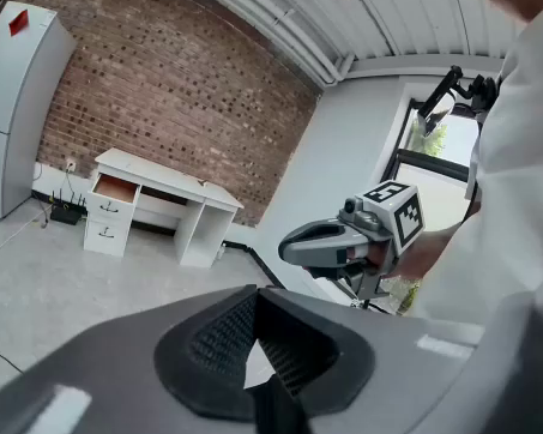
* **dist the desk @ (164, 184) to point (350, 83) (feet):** 8
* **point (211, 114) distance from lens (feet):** 5
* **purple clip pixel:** Not visible
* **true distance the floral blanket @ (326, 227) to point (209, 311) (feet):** Not in this picture
